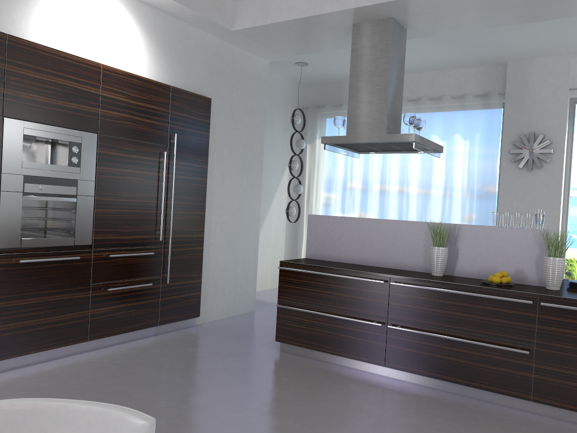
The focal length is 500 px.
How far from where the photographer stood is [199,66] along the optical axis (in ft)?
17.6

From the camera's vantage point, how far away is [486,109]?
22.9 ft

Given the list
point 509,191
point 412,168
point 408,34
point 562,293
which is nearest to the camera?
point 562,293

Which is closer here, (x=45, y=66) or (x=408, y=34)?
(x=45, y=66)

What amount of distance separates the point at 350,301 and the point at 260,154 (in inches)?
107

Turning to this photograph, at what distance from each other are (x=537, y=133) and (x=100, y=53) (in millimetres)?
5382

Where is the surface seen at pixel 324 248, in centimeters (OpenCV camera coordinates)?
(36, 32, 498)

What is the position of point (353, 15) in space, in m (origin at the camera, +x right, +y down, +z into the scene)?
(0.61, -1.90, 4.71)

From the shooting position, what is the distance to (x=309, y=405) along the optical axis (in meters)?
3.46

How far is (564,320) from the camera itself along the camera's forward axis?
11.2ft

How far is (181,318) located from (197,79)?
2.54 m

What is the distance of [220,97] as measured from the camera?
5.67 metres

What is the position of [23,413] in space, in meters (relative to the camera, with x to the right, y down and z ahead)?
(-0.70, 0.52, 1.32)

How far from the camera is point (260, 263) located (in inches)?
313

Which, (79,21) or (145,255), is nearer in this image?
(79,21)

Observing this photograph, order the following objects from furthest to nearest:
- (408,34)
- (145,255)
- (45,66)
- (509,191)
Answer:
1. (509,191)
2. (408,34)
3. (145,255)
4. (45,66)

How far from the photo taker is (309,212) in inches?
335

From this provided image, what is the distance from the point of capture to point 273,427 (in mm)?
3090

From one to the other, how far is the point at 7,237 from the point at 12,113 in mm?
910

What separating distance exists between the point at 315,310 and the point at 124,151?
225cm

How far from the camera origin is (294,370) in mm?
4180

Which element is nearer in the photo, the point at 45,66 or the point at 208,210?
the point at 45,66

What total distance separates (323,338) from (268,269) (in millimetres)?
3790
